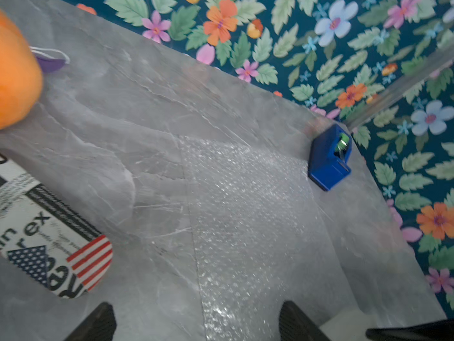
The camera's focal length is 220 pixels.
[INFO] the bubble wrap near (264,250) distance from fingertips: 10.2 inches
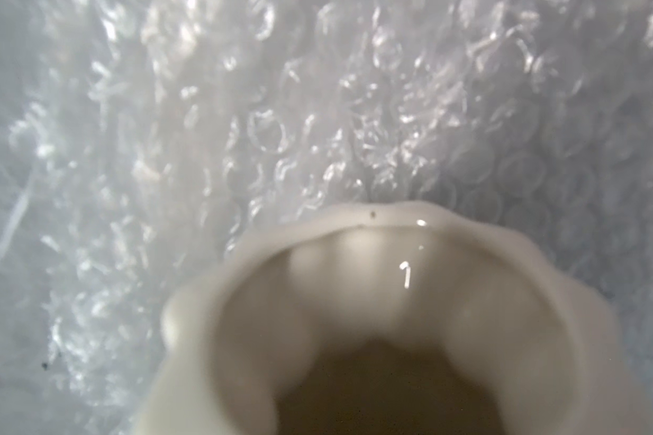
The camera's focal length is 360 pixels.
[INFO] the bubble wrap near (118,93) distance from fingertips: 3.8 inches
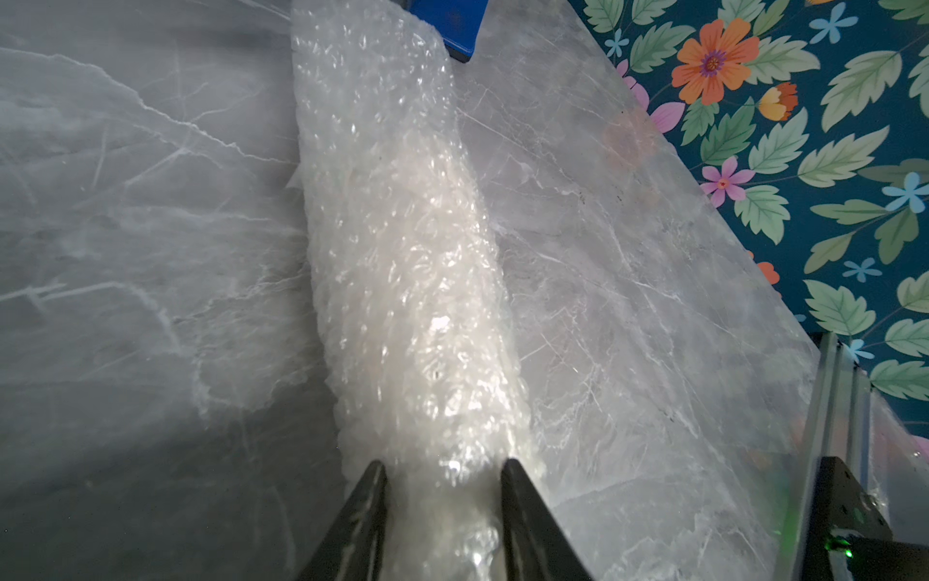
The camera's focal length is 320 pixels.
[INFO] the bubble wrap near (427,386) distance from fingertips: 1.1 inches
